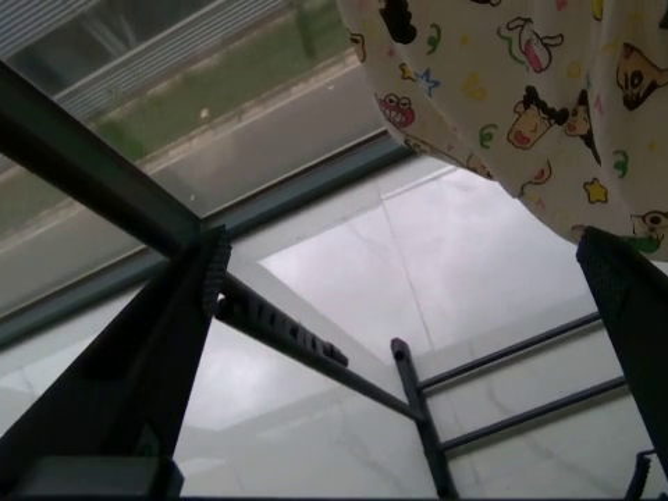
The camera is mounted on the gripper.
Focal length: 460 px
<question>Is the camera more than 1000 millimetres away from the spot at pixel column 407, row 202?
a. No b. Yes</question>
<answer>b.</answer>
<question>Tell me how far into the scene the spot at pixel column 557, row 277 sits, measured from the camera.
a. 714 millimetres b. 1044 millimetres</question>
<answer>b.</answer>
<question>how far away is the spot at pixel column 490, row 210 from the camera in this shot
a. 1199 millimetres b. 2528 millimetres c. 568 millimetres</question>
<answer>a.</answer>
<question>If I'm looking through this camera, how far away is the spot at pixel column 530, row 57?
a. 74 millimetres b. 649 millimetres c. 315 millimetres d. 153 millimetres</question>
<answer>c.</answer>
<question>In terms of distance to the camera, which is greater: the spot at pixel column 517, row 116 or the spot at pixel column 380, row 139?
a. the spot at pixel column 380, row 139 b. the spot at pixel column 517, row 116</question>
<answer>a.</answer>
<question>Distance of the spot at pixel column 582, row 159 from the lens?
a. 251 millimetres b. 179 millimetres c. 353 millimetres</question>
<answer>c.</answer>
